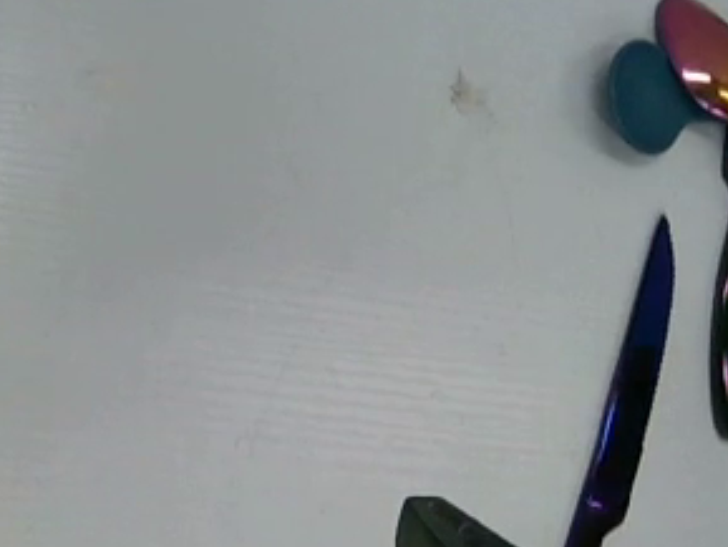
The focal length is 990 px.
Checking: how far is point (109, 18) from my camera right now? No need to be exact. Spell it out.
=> three hundred eleven millimetres
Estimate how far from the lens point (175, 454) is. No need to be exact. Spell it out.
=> three hundred seven millimetres
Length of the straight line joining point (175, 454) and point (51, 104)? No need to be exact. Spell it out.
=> one hundred sixteen millimetres
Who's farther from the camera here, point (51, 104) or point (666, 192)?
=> point (666, 192)
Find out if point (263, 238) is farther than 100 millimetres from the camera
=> yes
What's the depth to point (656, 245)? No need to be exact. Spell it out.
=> three hundred eighty-nine millimetres
